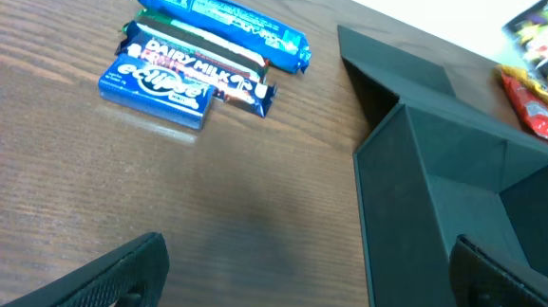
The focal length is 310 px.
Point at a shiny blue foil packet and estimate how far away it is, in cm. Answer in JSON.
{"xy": [148, 45], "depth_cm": 26.5}
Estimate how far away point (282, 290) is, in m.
0.208
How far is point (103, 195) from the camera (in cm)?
19.8
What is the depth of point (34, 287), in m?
0.159
